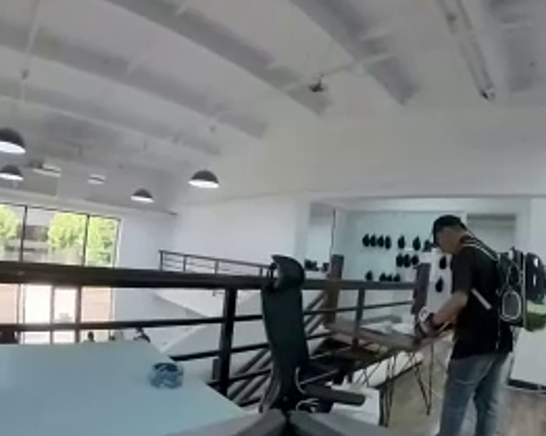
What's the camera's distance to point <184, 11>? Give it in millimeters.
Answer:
About 3362 mm.
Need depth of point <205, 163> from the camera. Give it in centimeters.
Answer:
Somewhere near 713.6 cm.
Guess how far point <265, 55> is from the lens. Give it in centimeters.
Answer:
The camera is 410.5 cm from point <265, 55>.
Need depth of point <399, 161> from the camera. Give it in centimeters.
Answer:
About 437.4 cm.
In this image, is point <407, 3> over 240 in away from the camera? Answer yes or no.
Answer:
no
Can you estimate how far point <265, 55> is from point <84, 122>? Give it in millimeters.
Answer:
They're about 3839 mm apart.
